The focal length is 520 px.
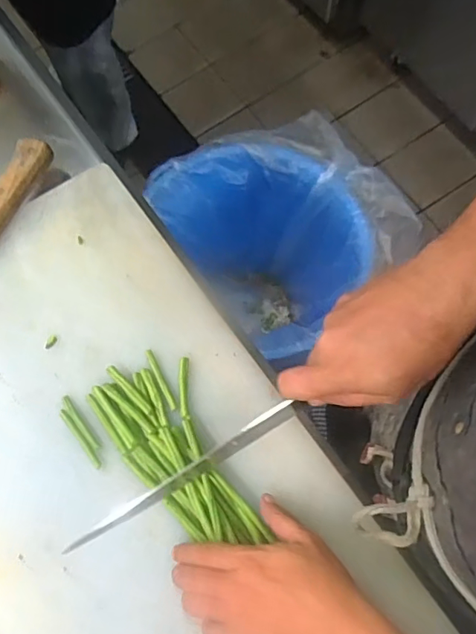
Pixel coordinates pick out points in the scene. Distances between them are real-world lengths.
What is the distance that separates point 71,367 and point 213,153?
2.298 ft

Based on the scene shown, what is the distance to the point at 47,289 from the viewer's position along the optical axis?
526 millimetres

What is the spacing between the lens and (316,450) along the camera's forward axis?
48.2 cm

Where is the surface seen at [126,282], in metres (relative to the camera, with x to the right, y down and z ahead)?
(-0.117, -0.031, 0.535)

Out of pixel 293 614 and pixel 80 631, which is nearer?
pixel 293 614

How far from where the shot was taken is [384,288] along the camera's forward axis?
35.1 centimetres

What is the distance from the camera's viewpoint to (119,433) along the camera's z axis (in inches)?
18.27

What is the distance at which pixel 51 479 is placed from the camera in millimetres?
459

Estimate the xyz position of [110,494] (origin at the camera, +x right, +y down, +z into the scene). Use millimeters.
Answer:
(-118, 165, 447)

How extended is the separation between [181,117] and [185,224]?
3.056ft

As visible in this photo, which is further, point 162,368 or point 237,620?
point 162,368

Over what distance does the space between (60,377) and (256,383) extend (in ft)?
0.634

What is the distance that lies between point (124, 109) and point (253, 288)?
0.602m

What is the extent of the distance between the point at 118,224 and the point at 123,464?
0.847ft

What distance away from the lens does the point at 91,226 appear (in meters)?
0.565

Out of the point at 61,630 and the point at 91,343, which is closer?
the point at 61,630

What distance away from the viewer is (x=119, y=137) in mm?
1553

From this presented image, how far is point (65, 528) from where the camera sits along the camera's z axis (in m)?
0.440

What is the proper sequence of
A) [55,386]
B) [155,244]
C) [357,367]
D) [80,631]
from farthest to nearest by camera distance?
[155,244] > [55,386] > [80,631] > [357,367]

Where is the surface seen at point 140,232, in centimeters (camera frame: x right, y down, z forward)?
(-10.6, -8.4, 56.0)

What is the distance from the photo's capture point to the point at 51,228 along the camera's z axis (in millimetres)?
561

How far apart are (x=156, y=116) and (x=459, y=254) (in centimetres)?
163.5

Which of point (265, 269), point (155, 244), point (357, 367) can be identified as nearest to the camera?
point (357, 367)
